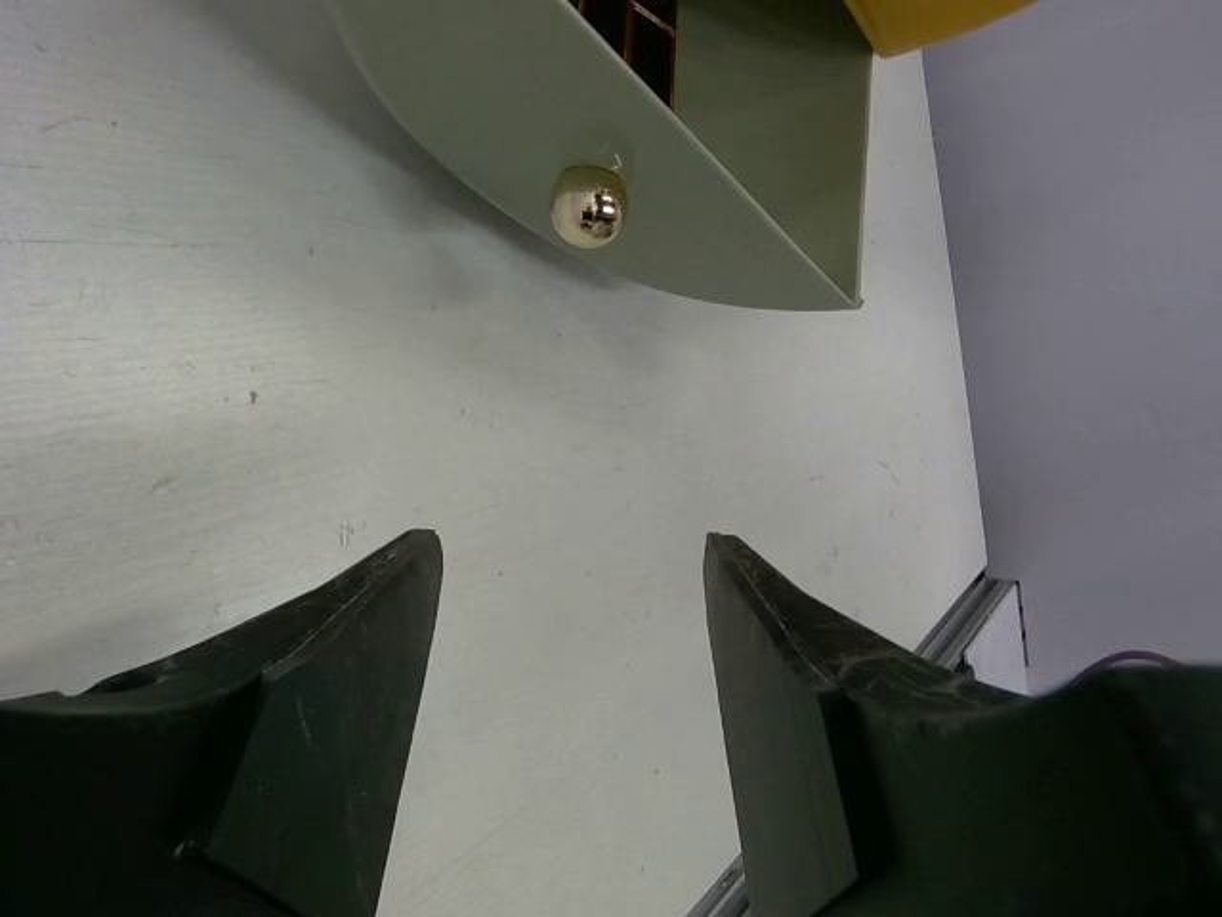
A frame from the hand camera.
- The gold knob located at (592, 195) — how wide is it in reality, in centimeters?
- 2.1 cm.
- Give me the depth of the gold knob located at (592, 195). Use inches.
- 8.2 in.
